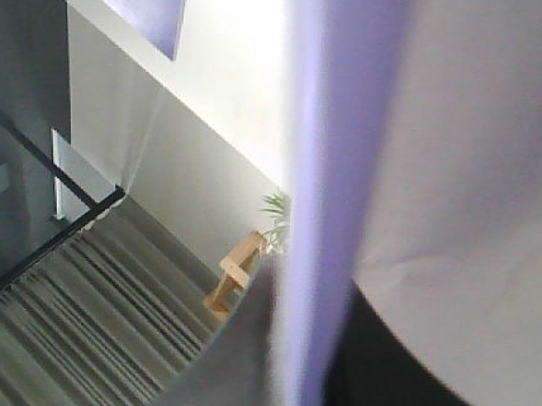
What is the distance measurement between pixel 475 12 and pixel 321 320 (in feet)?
1.00

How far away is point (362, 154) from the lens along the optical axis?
0.34 meters

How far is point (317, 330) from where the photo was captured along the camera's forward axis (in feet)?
0.33

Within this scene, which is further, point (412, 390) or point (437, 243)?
point (437, 243)

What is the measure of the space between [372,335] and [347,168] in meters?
0.20

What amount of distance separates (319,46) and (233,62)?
137.4cm

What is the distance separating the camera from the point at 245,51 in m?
1.58

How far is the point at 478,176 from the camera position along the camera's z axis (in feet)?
1.45

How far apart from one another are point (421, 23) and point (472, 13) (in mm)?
30

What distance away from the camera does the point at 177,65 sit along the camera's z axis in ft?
6.02

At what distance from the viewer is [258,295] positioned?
0.10 m

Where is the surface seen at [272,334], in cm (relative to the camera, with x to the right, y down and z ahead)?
(0.0, 1.9, 9.2)

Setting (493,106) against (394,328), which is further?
(394,328)

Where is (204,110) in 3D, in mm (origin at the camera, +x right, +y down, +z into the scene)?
(-203, -283, 1900)

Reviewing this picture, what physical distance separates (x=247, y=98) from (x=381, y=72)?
4.501 feet

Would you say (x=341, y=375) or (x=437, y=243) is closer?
(x=341, y=375)

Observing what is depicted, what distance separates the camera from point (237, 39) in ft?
5.16

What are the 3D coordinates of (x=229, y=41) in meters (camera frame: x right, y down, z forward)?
(-0.107, -0.422, 1.597)

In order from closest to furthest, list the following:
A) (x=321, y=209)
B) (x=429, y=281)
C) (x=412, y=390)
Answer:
(x=412, y=390) < (x=321, y=209) < (x=429, y=281)

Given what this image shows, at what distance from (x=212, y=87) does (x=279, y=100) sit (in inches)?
10.48

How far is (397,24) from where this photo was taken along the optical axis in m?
0.34

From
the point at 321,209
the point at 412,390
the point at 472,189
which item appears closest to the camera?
the point at 412,390

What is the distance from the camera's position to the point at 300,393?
0.326ft
